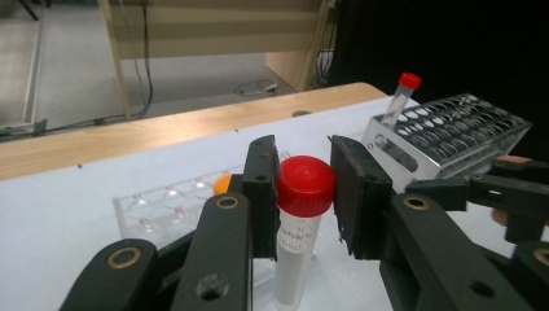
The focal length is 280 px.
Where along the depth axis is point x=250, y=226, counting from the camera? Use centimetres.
about 7 centimetres
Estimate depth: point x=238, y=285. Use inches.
about 2 inches
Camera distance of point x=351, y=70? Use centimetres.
about 151 centimetres
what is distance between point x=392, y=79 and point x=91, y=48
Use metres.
about 2.26 metres
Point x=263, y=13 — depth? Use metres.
about 1.55 metres
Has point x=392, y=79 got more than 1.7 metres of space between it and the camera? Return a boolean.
false
